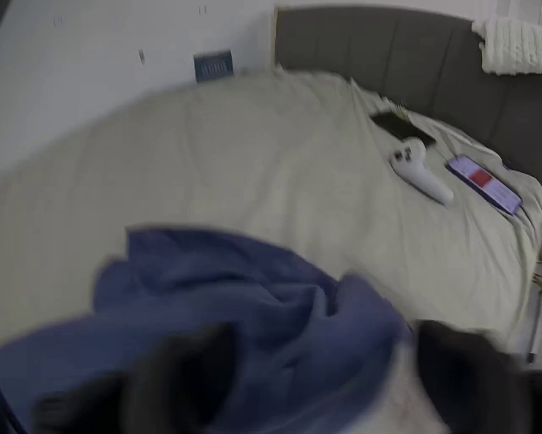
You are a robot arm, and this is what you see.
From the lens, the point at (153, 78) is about 84 centimetres away.
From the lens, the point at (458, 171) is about 31 centimetres away.
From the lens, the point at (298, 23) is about 71 centimetres away.
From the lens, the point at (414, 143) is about 31 centimetres away.
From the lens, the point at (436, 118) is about 44 centimetres away.
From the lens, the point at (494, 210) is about 25 centimetres away.
